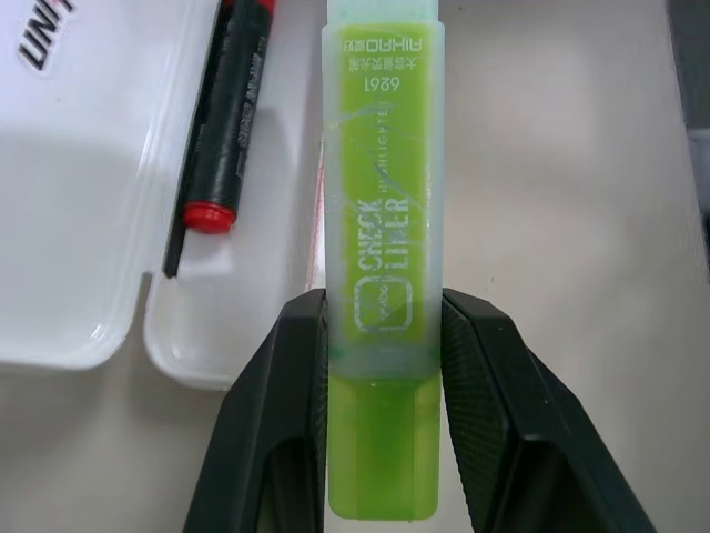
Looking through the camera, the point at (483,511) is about 6.7cm away.
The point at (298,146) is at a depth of 17.2cm.
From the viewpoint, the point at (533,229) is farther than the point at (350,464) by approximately 7.1cm.
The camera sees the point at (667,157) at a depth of 17.8cm.
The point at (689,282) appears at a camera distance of 16.1cm.
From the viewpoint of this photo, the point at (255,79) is 17.3cm away.
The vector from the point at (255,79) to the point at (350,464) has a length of 14.7cm.
